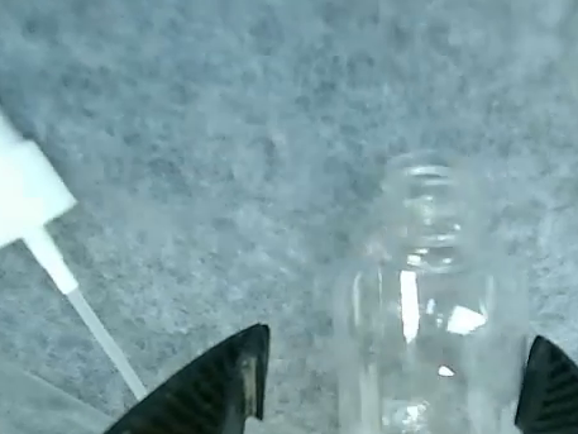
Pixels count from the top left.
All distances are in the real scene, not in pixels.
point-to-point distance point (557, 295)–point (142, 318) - 109mm.
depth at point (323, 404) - 163mm.
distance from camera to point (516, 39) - 117mm.
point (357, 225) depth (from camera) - 138mm.
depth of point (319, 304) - 149mm.
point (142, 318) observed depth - 157mm.
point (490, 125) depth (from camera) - 124mm.
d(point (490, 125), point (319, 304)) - 61mm.
